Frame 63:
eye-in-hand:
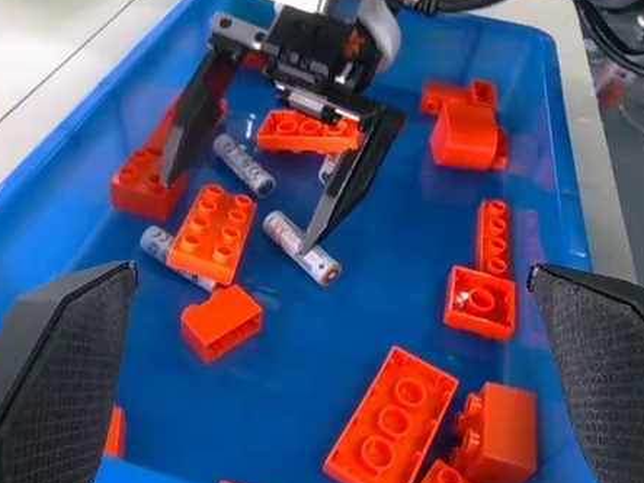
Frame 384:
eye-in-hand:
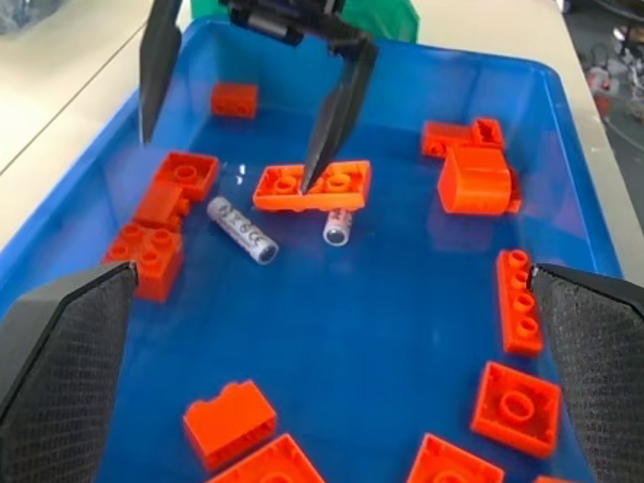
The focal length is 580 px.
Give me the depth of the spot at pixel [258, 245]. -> 28.7 centimetres
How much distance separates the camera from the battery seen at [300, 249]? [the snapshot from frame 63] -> 27.5 centimetres
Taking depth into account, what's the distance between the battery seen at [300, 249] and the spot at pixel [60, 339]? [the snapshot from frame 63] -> 20.7 centimetres
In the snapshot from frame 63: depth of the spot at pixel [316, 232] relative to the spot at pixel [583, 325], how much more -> 17.9 centimetres
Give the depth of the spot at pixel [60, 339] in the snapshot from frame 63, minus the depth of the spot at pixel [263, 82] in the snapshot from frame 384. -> -32.4 centimetres
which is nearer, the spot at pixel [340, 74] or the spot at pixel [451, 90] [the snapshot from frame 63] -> the spot at pixel [340, 74]
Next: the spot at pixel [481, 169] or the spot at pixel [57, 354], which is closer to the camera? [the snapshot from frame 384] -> the spot at pixel [57, 354]
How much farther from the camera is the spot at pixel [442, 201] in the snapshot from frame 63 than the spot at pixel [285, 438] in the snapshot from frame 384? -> 12.0 centimetres
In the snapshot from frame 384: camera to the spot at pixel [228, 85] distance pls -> 39.4 centimetres
